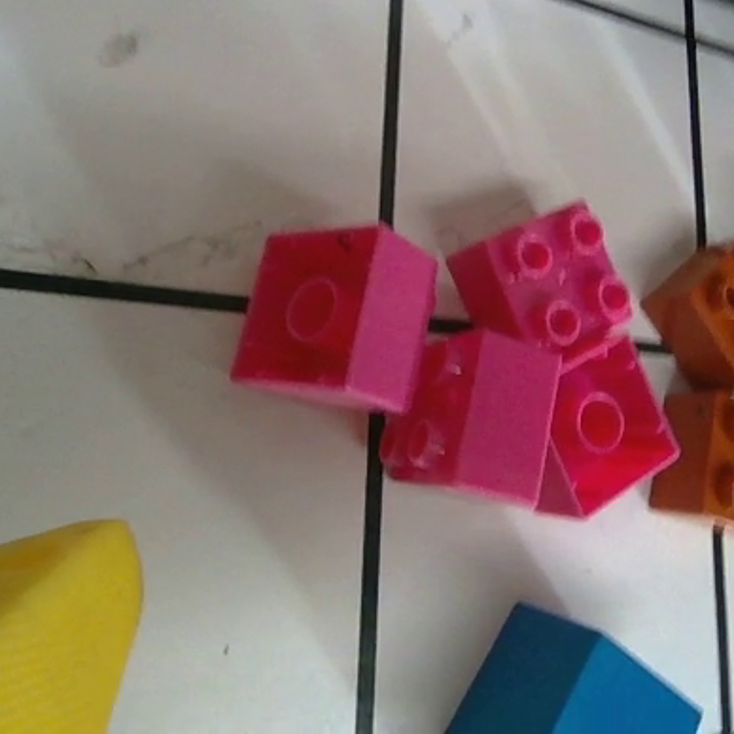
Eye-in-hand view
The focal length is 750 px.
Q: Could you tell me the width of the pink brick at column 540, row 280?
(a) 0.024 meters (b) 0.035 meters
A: b
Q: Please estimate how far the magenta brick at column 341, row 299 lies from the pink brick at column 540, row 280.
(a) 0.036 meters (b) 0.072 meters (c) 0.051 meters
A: c
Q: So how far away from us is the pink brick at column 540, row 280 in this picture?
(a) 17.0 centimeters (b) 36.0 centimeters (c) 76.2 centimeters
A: a
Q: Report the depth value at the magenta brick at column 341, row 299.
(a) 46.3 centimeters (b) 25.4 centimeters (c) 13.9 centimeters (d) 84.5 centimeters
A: c
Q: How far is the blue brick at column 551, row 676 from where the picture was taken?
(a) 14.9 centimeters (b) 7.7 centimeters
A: a
